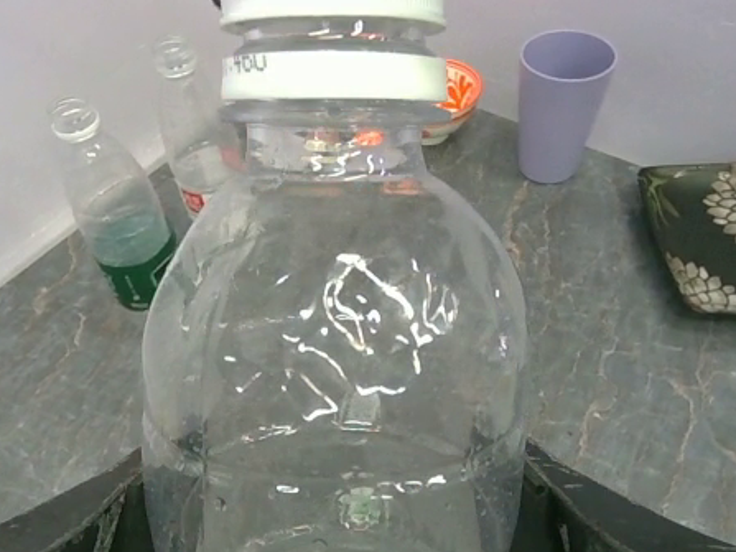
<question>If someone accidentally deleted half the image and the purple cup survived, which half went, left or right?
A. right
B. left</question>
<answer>B. left</answer>
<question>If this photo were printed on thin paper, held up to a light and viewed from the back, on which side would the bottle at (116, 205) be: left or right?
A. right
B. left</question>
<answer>A. right</answer>
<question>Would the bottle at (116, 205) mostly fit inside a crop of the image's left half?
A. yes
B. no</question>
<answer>A. yes</answer>
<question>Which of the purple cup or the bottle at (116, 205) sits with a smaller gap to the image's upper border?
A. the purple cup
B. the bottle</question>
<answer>A. the purple cup</answer>
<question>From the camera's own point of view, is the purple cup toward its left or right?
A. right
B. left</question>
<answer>A. right</answer>
